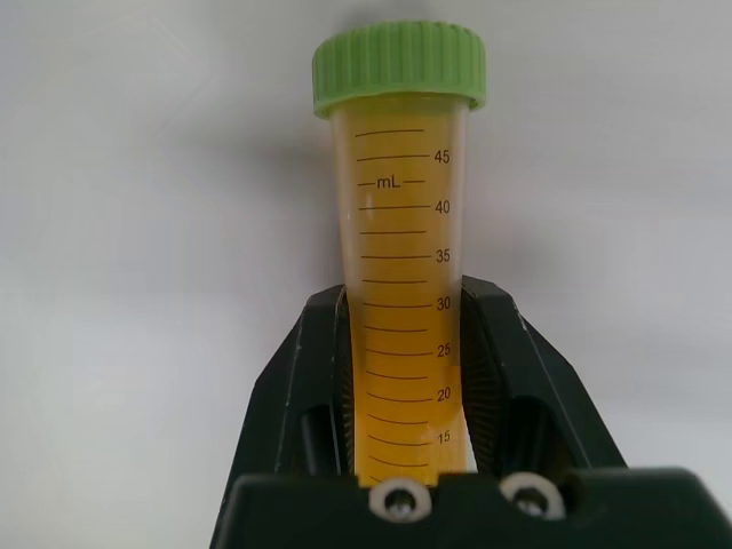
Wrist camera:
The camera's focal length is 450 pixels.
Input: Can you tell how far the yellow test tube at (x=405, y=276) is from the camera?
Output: Roughly 8.3 cm
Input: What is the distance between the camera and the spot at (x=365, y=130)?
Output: Roughly 8.0 cm
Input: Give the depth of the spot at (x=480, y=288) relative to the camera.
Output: Roughly 8.8 cm
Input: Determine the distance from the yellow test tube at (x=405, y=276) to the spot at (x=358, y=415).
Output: Roughly 3.3 cm
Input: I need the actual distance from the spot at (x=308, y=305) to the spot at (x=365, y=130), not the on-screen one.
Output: Roughly 3.4 cm
